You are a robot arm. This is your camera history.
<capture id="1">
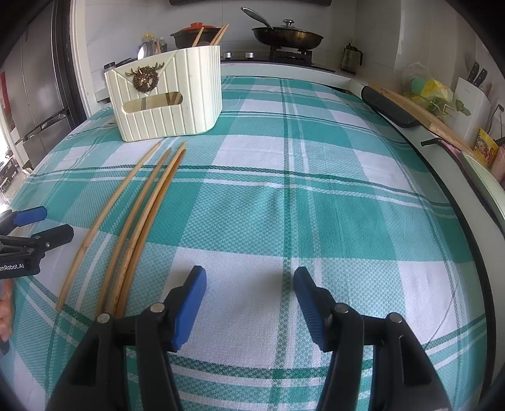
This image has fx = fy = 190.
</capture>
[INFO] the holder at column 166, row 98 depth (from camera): 0.200 m
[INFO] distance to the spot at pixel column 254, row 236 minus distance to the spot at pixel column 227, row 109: -0.173 m
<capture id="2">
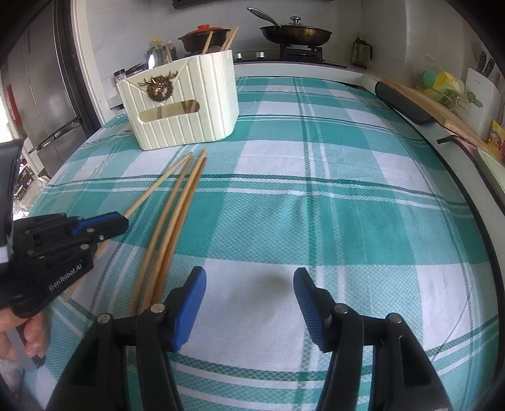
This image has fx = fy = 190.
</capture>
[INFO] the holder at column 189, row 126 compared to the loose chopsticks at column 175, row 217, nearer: The loose chopsticks
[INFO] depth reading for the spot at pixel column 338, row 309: 0.073 m
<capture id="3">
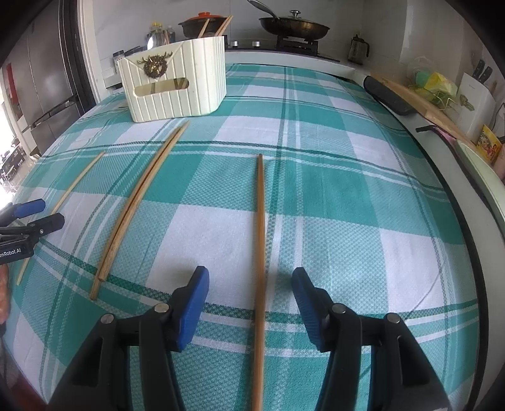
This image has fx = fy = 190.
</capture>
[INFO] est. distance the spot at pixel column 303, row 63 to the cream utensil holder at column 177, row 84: 0.513 m
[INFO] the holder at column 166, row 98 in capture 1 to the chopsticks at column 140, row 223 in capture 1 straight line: 0.170 m
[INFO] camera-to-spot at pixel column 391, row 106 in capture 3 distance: 0.297 m
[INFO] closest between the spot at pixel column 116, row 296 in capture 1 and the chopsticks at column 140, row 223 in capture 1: The spot at pixel column 116, row 296 in capture 1
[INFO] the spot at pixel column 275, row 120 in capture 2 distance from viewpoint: 0.289 m
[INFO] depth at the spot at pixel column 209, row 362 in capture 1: 0.087 m
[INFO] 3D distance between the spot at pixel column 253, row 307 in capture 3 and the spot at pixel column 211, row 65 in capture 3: 0.293 m
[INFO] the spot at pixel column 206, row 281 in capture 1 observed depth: 0.118 m
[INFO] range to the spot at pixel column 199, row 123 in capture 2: 0.232 m
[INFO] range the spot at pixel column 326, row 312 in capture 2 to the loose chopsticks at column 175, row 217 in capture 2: 0.146 m
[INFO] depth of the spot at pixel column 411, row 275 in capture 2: 0.114 m
